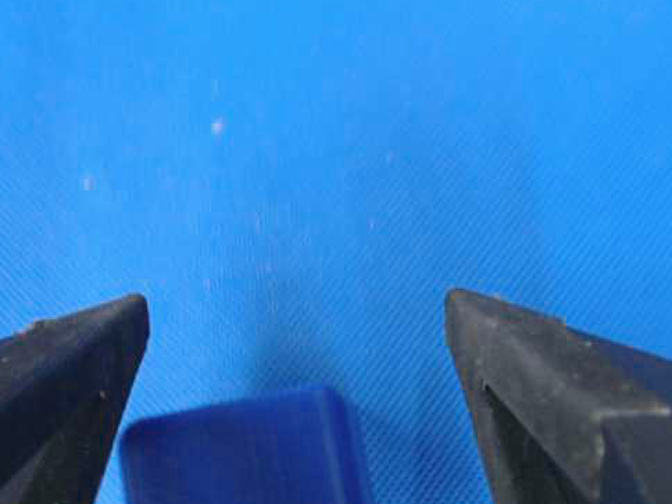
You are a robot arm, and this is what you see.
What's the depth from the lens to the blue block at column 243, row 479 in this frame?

146 millimetres

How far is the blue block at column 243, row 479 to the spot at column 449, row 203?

82 millimetres

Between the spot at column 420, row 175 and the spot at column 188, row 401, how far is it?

72 millimetres

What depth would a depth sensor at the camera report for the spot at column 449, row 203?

199 millimetres

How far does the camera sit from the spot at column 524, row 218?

198 millimetres

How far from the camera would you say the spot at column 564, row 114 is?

204 millimetres

